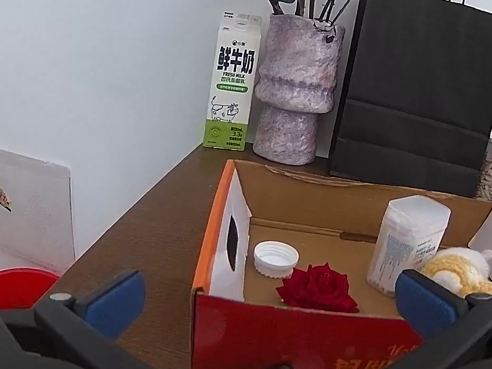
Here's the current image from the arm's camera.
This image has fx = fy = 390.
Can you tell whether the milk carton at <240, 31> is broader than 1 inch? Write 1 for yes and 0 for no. 1
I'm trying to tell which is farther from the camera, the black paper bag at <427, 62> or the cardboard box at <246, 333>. The black paper bag
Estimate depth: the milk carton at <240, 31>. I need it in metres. 0.621 metres
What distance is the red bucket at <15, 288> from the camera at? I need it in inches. 34.9 inches
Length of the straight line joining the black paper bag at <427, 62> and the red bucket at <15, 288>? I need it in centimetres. 112.0 centimetres
